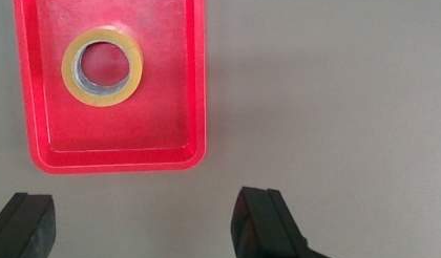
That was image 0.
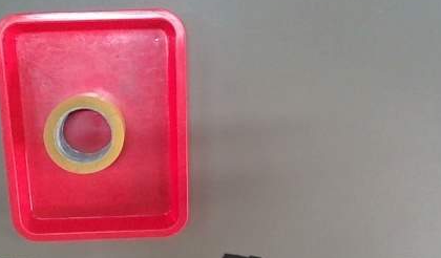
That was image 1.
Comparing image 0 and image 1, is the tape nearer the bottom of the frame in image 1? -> Yes.
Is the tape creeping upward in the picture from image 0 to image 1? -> No.
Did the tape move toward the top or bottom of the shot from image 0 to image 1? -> Bottom.
